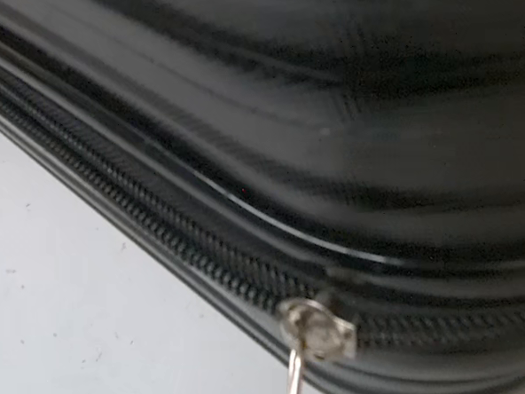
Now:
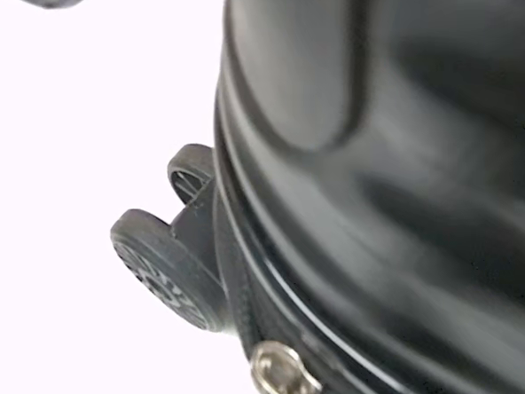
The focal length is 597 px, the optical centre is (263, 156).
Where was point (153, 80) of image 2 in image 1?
out of view
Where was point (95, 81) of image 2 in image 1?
out of view
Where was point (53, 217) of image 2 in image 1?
out of view
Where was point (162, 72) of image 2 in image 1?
out of view
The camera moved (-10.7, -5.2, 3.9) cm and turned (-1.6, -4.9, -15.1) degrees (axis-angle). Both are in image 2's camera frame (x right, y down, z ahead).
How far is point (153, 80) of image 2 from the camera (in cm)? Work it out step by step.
In image 1: out of view, so can't triangulate
Estimated depth ~ 30.3 cm
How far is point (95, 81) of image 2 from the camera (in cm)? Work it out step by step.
In image 1: out of view, so can't triangulate
Estimated depth ~ 30.8 cm
